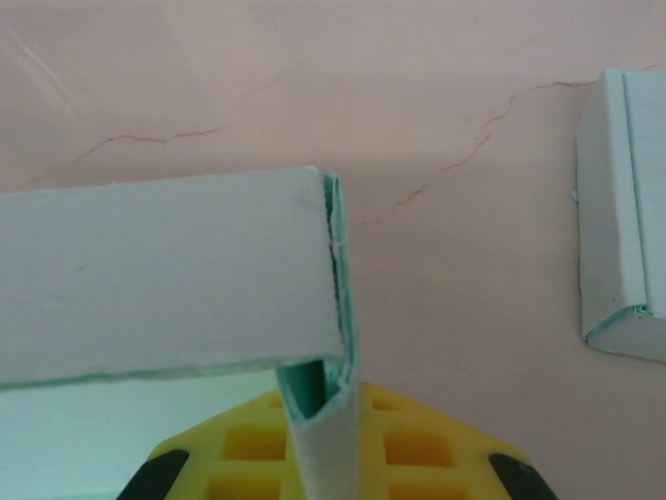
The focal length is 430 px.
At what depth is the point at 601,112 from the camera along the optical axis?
0.17 metres

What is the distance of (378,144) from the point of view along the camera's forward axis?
0.737 feet

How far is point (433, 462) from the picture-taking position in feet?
0.23

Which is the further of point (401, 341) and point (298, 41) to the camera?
point (298, 41)

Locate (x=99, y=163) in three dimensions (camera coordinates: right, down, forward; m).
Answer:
(-0.138, -0.051, 0.253)

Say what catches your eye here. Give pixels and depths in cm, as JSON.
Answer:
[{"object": "box", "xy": [146, 278], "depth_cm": 5.2}]

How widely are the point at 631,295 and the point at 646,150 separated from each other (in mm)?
57

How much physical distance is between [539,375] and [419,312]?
5.1 centimetres

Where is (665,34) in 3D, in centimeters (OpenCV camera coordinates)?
(17.3, -11.2, 22.4)

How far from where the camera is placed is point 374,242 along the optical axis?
0.20 m

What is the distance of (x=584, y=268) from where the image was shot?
172 millimetres

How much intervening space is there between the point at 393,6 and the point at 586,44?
114 mm

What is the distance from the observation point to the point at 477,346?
17.2 centimetres

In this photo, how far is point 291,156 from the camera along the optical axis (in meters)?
0.23

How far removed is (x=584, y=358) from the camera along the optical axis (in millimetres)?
164

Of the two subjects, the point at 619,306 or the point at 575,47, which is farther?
the point at 575,47

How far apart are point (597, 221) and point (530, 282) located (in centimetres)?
3.5

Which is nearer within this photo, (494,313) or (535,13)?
(494,313)
